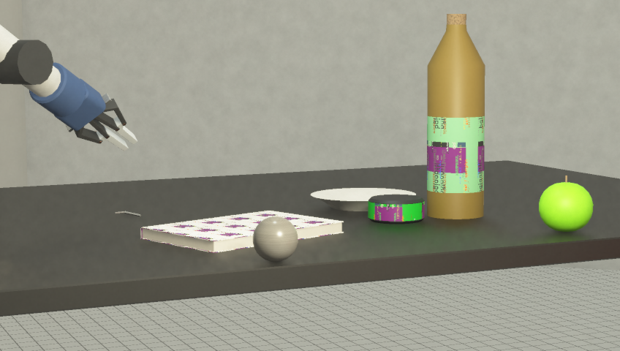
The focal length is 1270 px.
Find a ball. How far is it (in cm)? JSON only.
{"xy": [275, 239], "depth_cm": 154.9}
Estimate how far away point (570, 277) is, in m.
4.786
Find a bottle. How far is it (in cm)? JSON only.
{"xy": [455, 126], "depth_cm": 191.3}
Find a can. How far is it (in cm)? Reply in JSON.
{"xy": [396, 208], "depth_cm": 187.8}
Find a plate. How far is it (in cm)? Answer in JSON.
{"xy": [354, 197], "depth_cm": 213.0}
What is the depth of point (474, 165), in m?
1.927
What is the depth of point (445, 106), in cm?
191.5
